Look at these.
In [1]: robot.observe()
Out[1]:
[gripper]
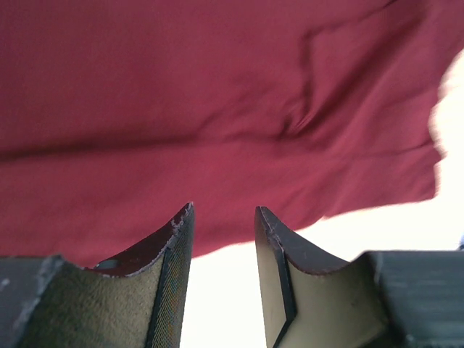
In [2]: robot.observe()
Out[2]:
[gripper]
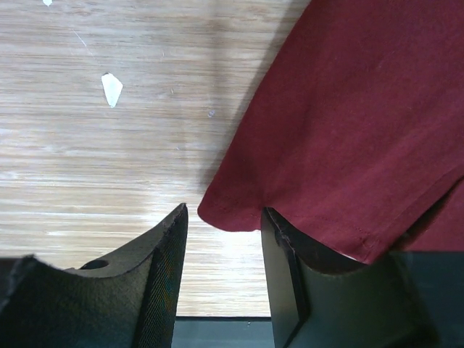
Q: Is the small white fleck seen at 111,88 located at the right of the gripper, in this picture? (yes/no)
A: No
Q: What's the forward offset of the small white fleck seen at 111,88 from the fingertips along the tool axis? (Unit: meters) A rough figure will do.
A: 0.03
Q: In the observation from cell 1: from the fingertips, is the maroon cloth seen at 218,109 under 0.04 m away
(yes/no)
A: No
